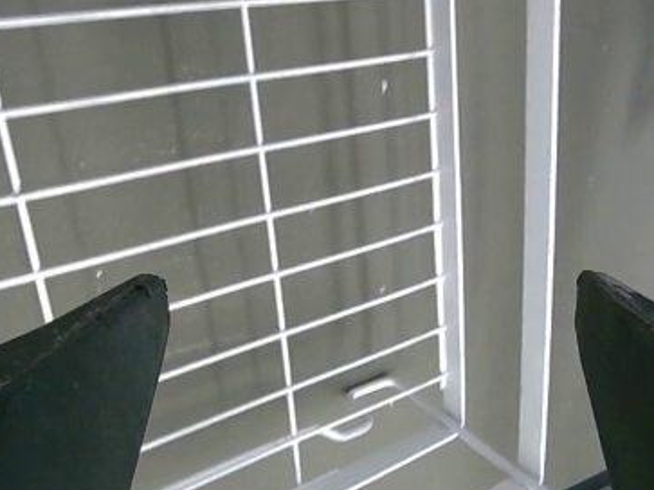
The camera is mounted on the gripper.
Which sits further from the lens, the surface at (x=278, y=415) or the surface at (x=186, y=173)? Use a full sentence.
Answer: Between the surface at (x=186, y=173) and the surface at (x=278, y=415), the object deeper in the scene is the surface at (x=278, y=415).
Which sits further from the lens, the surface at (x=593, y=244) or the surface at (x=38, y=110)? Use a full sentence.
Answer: Between the surface at (x=38, y=110) and the surface at (x=593, y=244), the object deeper in the scene is the surface at (x=593, y=244).
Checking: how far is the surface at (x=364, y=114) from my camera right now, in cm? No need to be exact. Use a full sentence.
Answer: The camera depth at the surface at (x=364, y=114) is 34 centimetres.
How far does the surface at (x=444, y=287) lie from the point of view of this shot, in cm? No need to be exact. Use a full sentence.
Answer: In this image, the depth of the surface at (x=444, y=287) is roughly 33 centimetres.
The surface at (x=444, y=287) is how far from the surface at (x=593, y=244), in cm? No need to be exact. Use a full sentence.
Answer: The distance of the surface at (x=593, y=244) from the surface at (x=444, y=287) is about 18 centimetres.
